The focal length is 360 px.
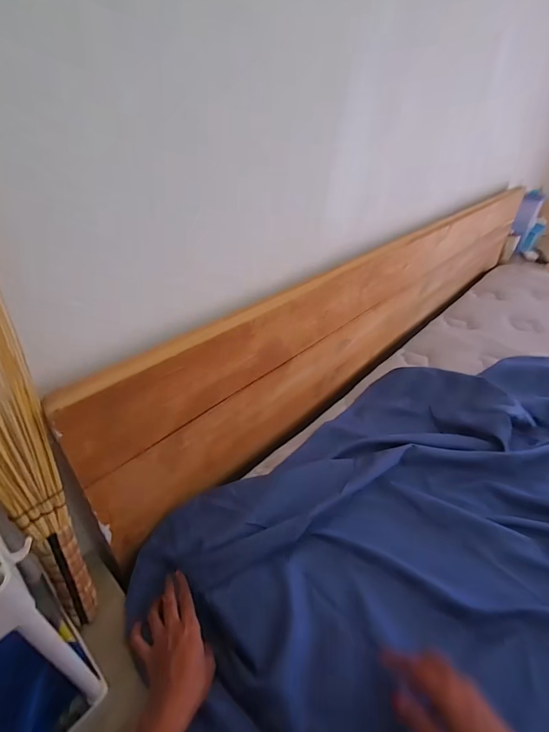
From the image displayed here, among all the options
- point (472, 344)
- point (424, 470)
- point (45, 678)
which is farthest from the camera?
point (472, 344)

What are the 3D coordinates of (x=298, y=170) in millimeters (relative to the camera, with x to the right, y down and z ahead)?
(45, -371, 682)

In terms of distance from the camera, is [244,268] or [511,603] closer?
[511,603]

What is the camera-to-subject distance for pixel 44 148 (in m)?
0.465

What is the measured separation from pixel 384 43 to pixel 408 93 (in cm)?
8.8

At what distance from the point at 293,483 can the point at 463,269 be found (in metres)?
1.041

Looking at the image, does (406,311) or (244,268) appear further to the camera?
(406,311)

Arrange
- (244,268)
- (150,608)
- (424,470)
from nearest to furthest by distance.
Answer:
1. (150,608)
2. (424,470)
3. (244,268)

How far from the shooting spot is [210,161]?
25.32 inches

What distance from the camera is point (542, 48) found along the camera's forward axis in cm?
130.6

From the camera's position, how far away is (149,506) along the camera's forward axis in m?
0.544

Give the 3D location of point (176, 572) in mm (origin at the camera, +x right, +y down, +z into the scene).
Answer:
(-141, 297, 516)

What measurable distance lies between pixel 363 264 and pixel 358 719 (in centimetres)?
67.3

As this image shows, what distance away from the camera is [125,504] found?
0.499 meters

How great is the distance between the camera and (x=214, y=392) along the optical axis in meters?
0.533

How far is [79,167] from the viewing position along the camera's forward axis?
1.677 feet

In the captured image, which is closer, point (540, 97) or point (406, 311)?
point (406, 311)

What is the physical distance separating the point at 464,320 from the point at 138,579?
1080mm

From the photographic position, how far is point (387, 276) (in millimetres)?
811

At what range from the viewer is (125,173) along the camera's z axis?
566 millimetres

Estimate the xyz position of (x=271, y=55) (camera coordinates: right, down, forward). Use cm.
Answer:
(-0.5, -51.1, 59.1)

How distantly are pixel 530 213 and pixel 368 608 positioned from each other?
1.710 m

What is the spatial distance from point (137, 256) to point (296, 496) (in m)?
0.475
